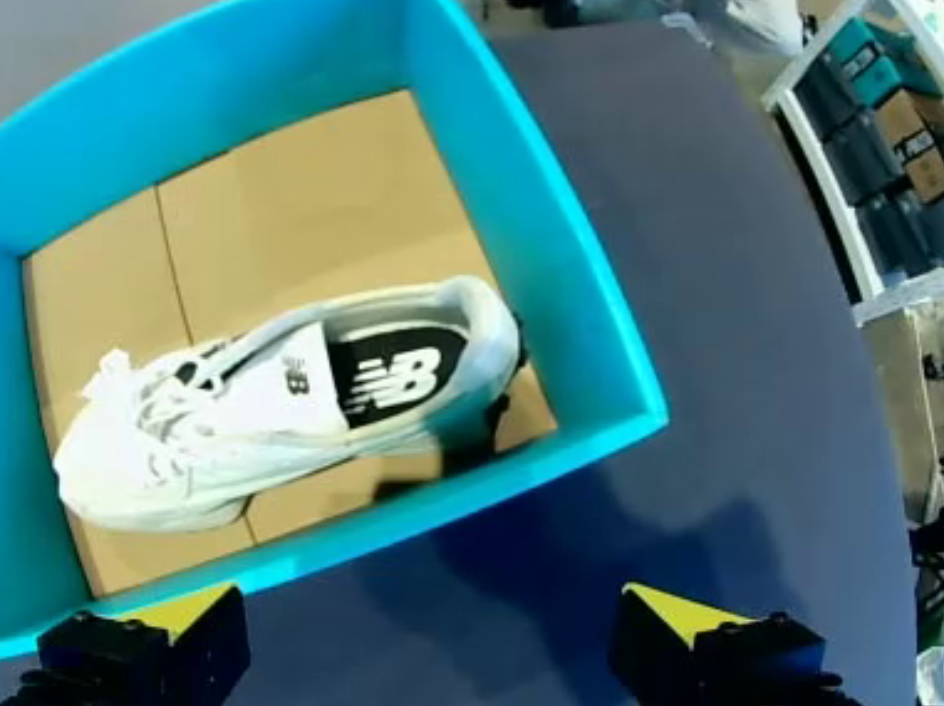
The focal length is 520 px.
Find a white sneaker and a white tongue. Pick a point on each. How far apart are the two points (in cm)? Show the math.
White sneaker: at (169, 444), depth ≈ 23.8 cm
White tongue: at (286, 390), depth ≈ 23.0 cm
Gap in the image plane ≈ 7.1 cm
Depth gap = 23.8 − 23.0 = 0.8 cm
Distance = √(gap in the image plane² + depth gap²) = √(7.1² + 0.8²) = 7.1 cm
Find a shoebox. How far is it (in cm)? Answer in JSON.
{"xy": [231, 172], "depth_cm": 34.2}
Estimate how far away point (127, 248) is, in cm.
33.3
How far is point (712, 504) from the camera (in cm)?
33.4
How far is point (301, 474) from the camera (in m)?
0.247
